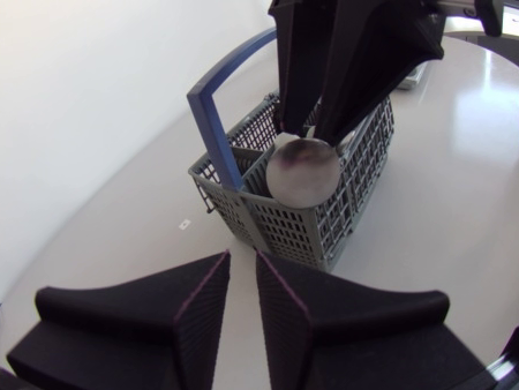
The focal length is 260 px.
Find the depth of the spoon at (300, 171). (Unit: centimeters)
roughly 13 centimeters
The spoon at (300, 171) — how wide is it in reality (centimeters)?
roughly 4 centimeters
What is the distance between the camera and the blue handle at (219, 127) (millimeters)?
roughly 188 millimeters
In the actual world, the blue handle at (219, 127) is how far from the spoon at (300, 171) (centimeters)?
roughly 8 centimeters
